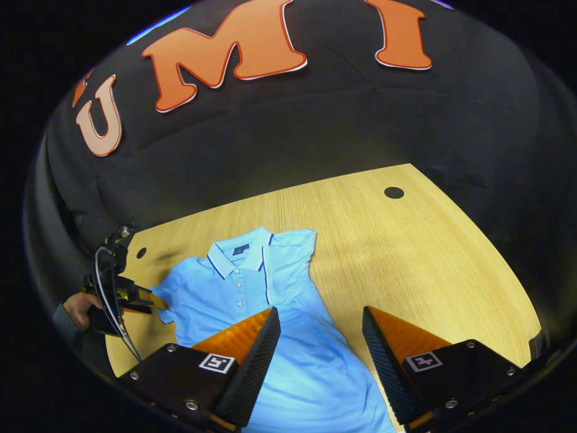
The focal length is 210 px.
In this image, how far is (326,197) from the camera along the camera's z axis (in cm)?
51.7

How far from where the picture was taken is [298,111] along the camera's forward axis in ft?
1.326

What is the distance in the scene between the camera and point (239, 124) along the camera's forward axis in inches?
16.44

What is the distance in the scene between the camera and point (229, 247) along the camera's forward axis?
1.530ft

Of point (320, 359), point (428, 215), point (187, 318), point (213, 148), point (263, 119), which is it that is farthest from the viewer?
point (213, 148)

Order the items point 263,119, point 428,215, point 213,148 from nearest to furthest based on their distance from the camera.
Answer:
point 428,215, point 263,119, point 213,148

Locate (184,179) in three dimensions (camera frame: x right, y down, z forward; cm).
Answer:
(-30.9, -12.2, 52.7)

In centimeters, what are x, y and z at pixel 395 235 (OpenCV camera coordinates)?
(21.2, 4.1, 36.0)

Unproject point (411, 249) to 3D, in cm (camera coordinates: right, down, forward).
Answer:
(22.7, 6.9, 32.2)

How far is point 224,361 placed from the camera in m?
0.064

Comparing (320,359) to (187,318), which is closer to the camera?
(320,359)

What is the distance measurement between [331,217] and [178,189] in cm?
46.3

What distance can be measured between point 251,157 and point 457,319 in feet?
1.930

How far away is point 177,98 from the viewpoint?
1.072ft

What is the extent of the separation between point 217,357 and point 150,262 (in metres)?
0.594

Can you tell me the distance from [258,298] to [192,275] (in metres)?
0.192

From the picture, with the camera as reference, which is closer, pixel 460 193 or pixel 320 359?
pixel 320 359

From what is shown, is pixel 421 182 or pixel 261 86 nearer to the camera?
pixel 261 86

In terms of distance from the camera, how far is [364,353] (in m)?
0.208

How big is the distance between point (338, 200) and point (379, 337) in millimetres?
437

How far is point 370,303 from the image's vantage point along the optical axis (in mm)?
270

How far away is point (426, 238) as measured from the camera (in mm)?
327

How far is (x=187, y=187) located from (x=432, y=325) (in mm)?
685
